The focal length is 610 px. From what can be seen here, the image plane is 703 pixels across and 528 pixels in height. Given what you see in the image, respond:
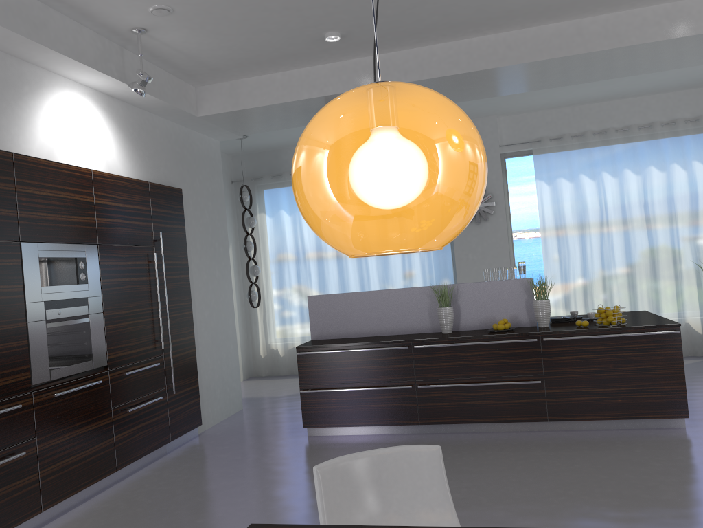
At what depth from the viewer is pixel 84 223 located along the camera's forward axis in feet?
15.4

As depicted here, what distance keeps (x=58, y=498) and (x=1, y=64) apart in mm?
2974

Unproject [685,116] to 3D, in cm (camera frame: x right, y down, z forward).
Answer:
(441, -194, 804)

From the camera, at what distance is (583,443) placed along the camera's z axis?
4.79 meters

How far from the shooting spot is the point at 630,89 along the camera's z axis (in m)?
7.73

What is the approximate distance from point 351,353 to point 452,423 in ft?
3.53

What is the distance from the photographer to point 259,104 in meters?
5.98

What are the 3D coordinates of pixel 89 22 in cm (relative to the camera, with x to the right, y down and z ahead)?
(-193, -177, 448)

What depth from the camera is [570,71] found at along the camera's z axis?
5.75 meters

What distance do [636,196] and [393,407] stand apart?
4.83 metres

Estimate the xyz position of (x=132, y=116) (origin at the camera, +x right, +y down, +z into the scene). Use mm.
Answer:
(-2001, -1344, 5555)

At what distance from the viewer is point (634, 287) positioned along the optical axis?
816 cm

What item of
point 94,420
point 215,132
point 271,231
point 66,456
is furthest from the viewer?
point 271,231

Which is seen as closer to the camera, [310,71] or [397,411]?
[397,411]

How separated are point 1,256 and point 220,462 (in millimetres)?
2418

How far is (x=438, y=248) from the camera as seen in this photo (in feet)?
3.54

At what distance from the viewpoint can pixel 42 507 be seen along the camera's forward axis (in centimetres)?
403

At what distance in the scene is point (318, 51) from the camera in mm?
5462

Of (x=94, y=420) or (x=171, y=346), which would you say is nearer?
(x=94, y=420)

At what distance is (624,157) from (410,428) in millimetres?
5060

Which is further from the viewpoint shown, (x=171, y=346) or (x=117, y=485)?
(x=171, y=346)

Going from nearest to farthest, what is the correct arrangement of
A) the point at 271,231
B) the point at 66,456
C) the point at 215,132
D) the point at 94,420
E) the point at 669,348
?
1. the point at 66,456
2. the point at 94,420
3. the point at 669,348
4. the point at 215,132
5. the point at 271,231

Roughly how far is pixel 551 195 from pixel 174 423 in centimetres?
569
